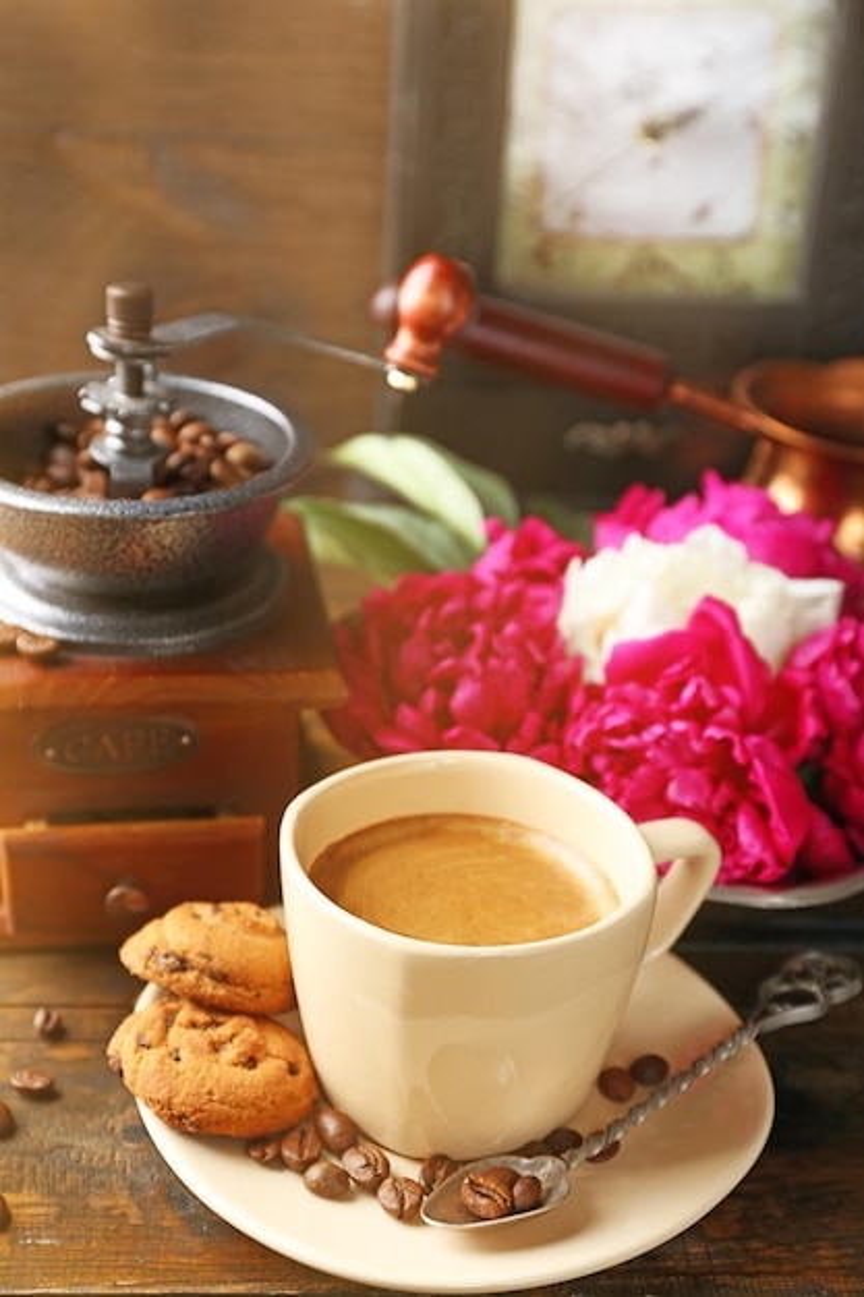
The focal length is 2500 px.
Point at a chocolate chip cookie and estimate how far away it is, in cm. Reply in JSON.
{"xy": [214, 1070], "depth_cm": 56.2}
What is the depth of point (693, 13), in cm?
81.8
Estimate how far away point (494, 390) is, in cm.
87.5
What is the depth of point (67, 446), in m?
0.669
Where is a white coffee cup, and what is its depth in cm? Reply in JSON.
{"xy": [475, 1001], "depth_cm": 54.1}
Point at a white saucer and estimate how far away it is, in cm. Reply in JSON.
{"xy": [550, 1242], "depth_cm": 54.4}
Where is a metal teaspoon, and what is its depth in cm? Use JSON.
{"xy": [769, 1014], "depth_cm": 61.8}
